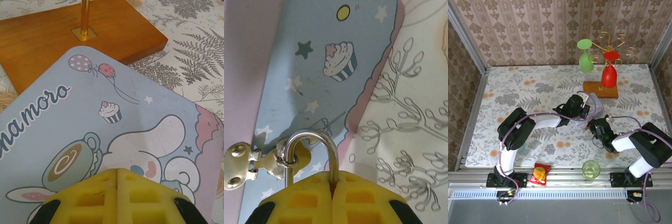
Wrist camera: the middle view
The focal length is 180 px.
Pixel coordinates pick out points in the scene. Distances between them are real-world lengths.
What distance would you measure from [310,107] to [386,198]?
1.81 inches

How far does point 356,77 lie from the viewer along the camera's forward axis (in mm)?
83

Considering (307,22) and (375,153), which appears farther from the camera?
(375,153)

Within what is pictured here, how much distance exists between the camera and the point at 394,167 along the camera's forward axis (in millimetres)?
89

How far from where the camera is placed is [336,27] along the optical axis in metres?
0.066

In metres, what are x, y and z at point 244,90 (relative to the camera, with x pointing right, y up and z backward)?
(-0.031, 0.007, -0.061)

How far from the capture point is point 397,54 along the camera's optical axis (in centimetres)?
8.9

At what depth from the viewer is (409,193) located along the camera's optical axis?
83mm

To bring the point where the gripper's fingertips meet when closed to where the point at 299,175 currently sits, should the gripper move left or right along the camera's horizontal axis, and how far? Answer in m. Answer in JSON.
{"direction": "left", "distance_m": 0.018}

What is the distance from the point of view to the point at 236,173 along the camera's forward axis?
0.241ft

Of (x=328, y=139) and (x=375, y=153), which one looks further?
(x=375, y=153)

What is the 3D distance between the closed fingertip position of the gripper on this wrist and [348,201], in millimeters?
24

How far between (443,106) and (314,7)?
0.201 ft

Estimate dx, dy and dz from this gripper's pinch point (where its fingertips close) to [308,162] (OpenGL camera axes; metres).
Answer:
(-0.012, 0.009, -0.001)

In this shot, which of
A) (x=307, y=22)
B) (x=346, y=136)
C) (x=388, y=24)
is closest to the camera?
(x=307, y=22)

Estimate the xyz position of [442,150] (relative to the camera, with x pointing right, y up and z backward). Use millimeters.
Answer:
(42, -15, -74)

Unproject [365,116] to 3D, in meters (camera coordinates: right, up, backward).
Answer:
(0.017, -0.003, -0.104)

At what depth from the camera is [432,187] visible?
0.250ft

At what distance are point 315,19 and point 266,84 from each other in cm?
2.8

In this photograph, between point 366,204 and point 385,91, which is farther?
point 385,91

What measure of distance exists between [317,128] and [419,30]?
64mm

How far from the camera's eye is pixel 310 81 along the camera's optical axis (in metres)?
0.073

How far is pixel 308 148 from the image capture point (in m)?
0.092

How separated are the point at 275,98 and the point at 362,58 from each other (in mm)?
40

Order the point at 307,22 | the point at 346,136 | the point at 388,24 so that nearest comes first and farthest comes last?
the point at 307,22 < the point at 388,24 < the point at 346,136
